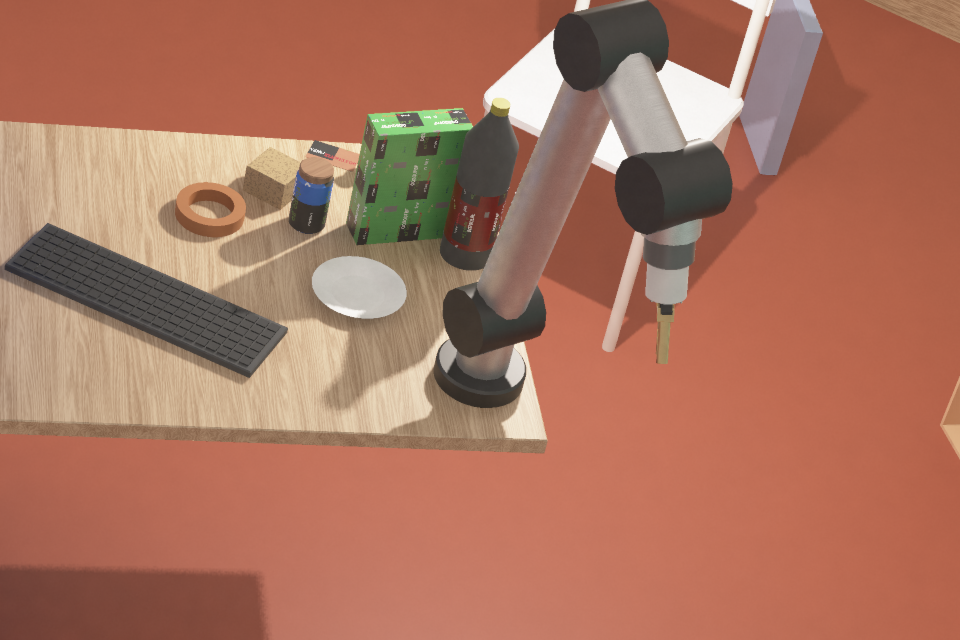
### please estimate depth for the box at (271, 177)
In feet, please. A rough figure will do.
14 ft.

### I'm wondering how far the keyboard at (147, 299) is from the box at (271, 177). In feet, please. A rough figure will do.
1 ft.

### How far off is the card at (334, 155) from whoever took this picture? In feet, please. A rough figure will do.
15 ft.

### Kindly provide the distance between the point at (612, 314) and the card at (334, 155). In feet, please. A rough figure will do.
4 ft.

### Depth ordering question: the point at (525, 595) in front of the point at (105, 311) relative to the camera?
No.

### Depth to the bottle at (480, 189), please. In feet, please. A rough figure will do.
14 ft.

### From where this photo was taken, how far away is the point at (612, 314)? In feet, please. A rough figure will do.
18 ft.

